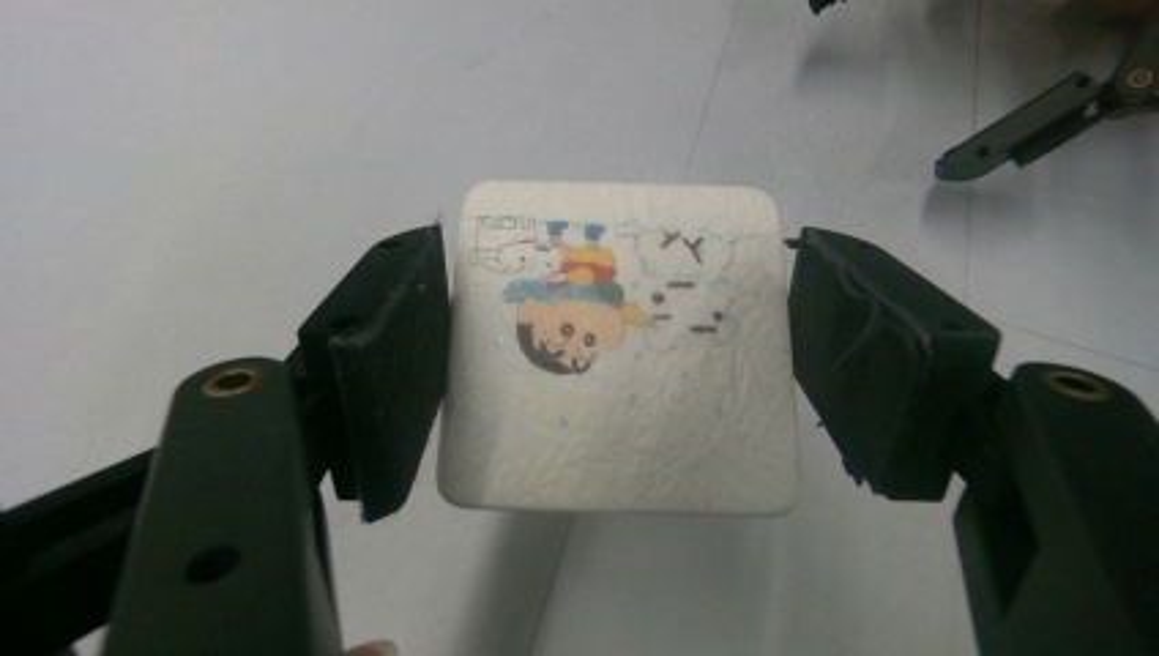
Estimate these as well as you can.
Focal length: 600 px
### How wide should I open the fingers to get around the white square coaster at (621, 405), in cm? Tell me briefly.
Edge to edge, the white square coaster at (621, 405) spans 5.2 centimeters.

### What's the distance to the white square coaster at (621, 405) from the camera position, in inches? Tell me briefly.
From the viewpoint of this photo, the white square coaster at (621, 405) is 3.5 inches away.

